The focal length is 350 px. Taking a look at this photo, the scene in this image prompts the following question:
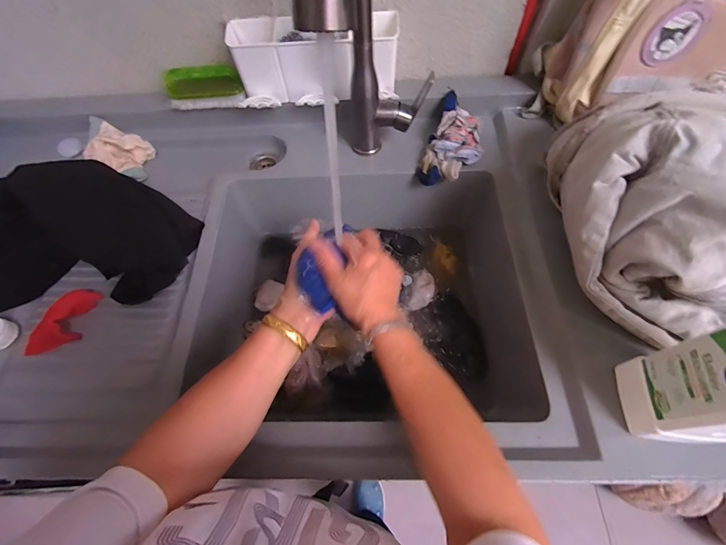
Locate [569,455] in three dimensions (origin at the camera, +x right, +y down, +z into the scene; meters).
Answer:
(0.222, 0.196, 0.385)

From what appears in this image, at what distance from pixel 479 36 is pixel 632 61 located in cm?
22.3

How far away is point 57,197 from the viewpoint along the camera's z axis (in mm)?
556

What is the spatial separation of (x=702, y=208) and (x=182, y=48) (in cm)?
77.0

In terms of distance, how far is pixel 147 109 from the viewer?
63.7 centimetres

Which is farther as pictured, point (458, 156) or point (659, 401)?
point (458, 156)

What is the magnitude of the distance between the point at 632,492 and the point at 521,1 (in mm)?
1282

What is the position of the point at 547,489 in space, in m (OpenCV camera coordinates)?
(0.609, 0.716, 1.187)

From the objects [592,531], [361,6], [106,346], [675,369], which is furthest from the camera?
[592,531]

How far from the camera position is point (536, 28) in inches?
22.48

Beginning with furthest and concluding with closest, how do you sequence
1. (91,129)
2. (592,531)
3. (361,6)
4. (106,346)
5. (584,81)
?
(592,531) → (91,129) → (584,81) → (106,346) → (361,6)

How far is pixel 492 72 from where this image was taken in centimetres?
62.5

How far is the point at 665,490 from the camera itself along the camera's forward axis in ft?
3.156

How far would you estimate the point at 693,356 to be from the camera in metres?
0.309

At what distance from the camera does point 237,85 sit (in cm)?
59.1

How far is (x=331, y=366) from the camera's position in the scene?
22.91 inches

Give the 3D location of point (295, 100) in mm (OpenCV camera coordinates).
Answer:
(-119, -299, 608)

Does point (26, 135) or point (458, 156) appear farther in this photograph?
point (26, 135)

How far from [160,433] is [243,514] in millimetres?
114

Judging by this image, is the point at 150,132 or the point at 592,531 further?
the point at 592,531

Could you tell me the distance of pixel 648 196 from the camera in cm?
35.0

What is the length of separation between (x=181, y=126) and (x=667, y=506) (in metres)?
1.515

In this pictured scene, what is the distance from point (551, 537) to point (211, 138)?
1476 mm
